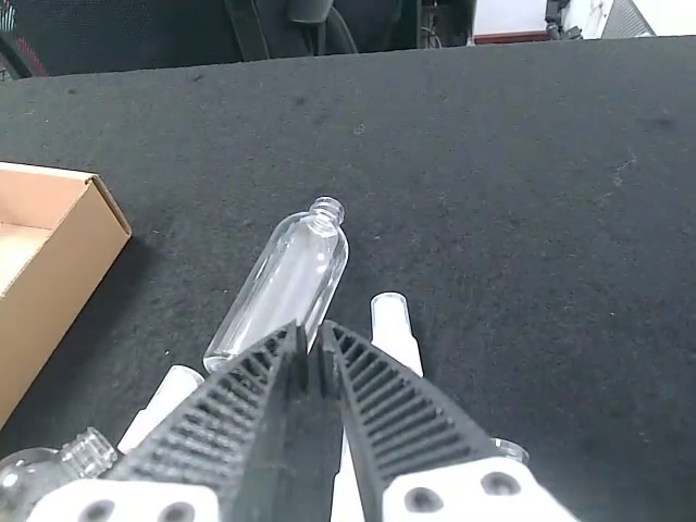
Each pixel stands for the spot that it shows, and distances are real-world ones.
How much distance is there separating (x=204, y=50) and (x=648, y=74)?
1.539 feet

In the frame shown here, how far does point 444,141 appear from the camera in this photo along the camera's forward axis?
1.015 ft

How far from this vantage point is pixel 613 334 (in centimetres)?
22.2

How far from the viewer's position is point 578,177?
27.8 centimetres

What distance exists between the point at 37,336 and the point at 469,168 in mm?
247

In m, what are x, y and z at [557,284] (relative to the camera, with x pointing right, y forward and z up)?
(0.105, 0.241, -0.013)

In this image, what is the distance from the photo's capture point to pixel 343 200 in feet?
0.952

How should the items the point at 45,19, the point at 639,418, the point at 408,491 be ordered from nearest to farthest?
the point at 408,491
the point at 639,418
the point at 45,19

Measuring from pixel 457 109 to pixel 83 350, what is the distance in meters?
0.264

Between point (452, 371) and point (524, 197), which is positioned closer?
point (452, 371)

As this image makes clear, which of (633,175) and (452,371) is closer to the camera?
(452,371)

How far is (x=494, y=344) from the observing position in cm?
22.6

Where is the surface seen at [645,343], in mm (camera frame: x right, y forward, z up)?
(134, 217, -38)

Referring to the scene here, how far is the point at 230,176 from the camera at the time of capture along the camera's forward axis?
0.314 meters

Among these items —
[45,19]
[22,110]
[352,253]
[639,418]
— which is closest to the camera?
[639,418]

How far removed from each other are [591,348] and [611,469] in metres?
0.051

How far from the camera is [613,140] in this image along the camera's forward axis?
0.291m

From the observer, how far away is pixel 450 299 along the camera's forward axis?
24.3 cm

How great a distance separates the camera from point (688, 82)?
31.1cm

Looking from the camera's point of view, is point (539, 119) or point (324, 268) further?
point (539, 119)

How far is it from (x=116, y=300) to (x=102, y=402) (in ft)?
0.188

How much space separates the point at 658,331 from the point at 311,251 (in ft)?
0.528

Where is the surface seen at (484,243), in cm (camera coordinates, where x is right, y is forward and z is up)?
(7.6, 26.1, 0.7)
